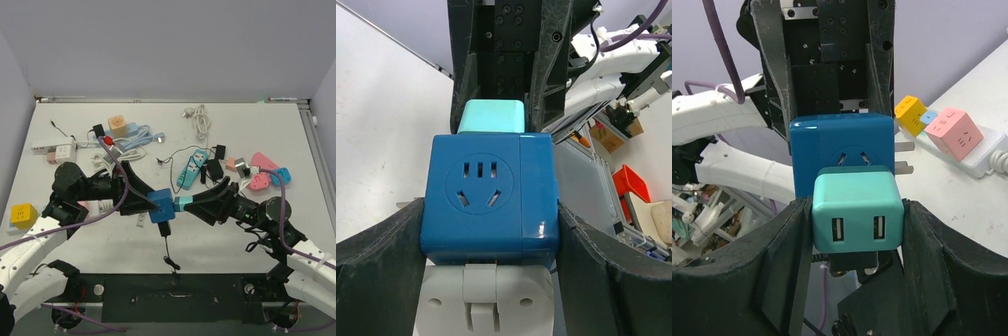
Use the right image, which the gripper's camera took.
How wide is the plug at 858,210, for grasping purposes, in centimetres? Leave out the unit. 3.9
